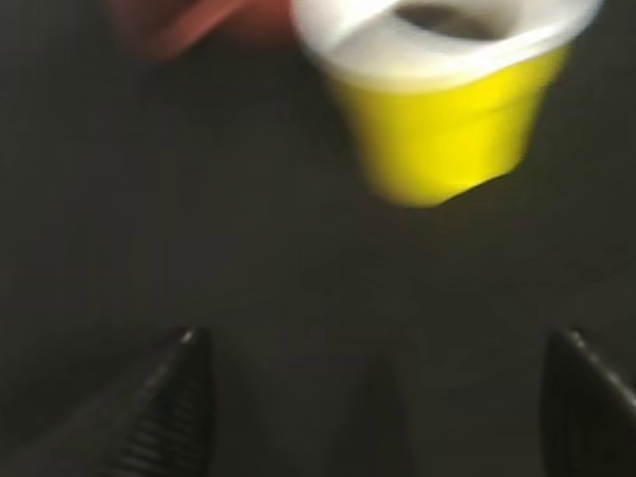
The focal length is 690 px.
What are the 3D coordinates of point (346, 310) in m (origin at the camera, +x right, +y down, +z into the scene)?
(0.009, 0.023, 0.218)

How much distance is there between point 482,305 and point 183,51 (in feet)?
0.534

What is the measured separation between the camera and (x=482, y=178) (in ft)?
0.777

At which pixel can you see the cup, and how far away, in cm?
(448,128), 21.1 cm

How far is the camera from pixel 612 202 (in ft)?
0.745

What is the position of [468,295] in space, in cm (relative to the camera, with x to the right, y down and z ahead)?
(4.7, 1.8, 21.6)

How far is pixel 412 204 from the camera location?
23.6 cm

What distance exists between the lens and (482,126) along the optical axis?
0.215 m

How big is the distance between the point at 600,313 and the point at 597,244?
24 millimetres

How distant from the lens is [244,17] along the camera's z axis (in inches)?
11.19

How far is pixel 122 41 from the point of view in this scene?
0.963 ft

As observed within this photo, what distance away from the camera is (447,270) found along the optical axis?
22.1 centimetres

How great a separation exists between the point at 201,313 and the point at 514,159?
0.392 feet

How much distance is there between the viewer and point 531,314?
211 mm
